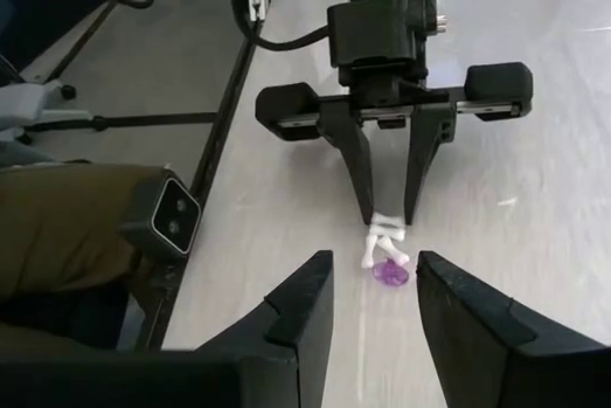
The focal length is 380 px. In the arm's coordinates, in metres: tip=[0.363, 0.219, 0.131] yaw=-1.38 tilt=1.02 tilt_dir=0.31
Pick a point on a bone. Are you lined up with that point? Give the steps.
Bone: pixel (388, 232)
Spot straight below the gripper: (409, 379)
Offset right in the picture ≈ -0.006 m
Offset up in the picture ≈ 0.095 m
Picture right, in the arm's axes = (cos(yaw), sin(yaw)) = (cos(-1.38), sin(-1.38)) = (0.190, -0.982)
Picture up, in the arm's axes = (-sin(yaw), cos(yaw)) = (0.982, 0.190)
Move = offset right · picture right + offset up · picture up = -0.006 · (0.190, -0.982) + 0.095 · (0.982, 0.190) = (0.092, 0.024) m
New position = tip + move = (0.363, 0.219) + (0.092, 0.024) = (0.455, 0.243) m
Distance to move = √(0.092² + 0.024²) = 0.095 m
Lined up (within 0.02 m)? 0.095 ≥ 0.02, so no
